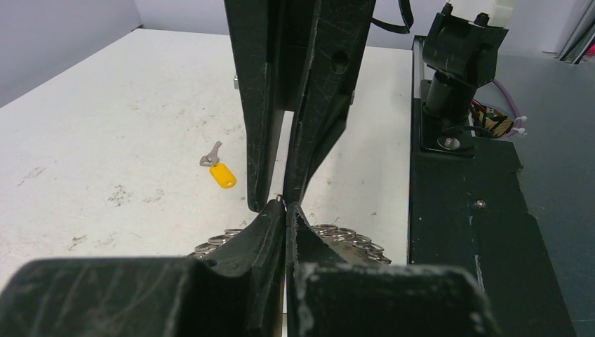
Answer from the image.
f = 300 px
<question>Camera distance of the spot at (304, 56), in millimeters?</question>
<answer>about 156 millimeters</answer>
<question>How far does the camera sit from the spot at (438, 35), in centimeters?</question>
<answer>about 38.6 centimeters</answer>
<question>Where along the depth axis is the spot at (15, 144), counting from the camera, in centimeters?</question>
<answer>about 46.0 centimeters</answer>
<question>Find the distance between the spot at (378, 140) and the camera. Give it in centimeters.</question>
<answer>about 44.3 centimeters</answer>
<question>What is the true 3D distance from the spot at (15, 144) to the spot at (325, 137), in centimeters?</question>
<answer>about 52.8 centimeters</answer>
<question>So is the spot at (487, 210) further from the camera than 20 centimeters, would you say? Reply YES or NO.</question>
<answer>YES</answer>
